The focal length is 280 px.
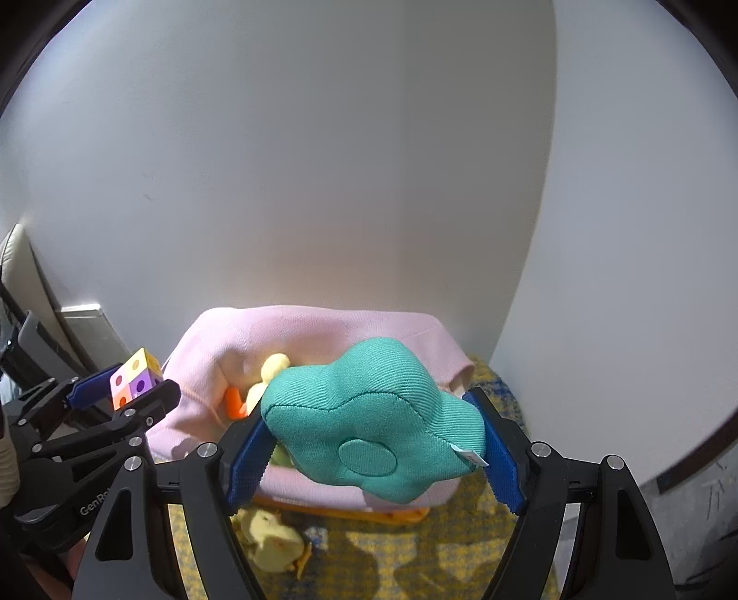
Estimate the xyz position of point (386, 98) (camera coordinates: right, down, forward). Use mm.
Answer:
(12, -254, 267)

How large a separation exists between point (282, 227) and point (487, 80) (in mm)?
344

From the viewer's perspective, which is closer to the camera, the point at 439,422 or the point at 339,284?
the point at 439,422

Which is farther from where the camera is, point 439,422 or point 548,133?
point 548,133

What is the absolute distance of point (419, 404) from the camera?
0.08 metres

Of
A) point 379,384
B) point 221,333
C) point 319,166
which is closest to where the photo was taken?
point 379,384

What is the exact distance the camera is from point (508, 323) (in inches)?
18.15

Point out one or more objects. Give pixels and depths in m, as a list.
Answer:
- teal flower-shaped cushion (373, 424): 0.078 m

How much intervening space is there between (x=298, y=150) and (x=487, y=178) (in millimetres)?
245

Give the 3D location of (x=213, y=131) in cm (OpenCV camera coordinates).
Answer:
(-21.5, -23.9, 27.4)

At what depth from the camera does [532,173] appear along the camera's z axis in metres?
0.29

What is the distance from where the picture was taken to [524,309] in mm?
425

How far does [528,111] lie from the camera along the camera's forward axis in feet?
0.80

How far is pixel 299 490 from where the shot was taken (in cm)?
17.1

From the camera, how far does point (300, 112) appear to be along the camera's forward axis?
28.2 centimetres

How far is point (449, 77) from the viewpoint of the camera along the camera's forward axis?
0.24 metres

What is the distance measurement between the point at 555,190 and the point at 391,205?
9.04 inches

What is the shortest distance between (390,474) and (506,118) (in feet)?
1.21
